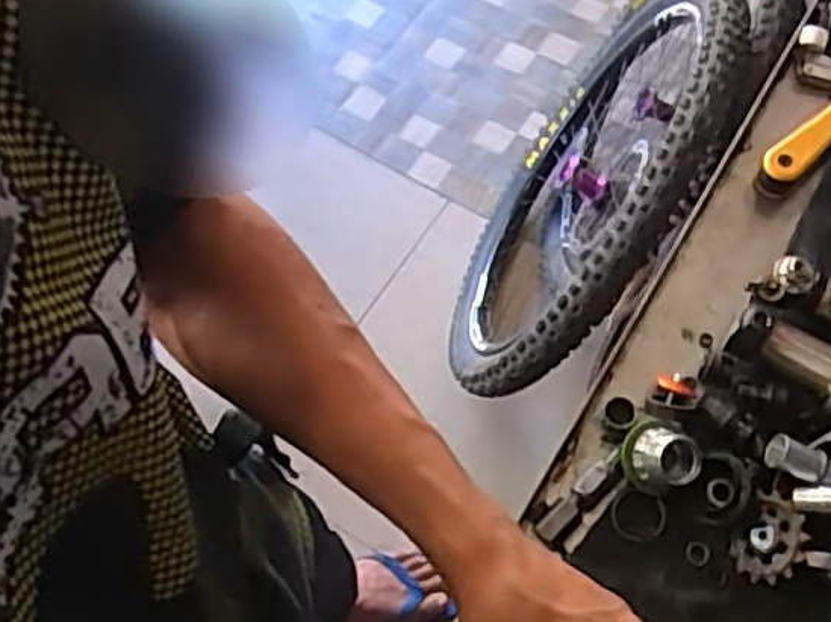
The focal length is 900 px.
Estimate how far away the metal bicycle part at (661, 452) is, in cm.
57.7
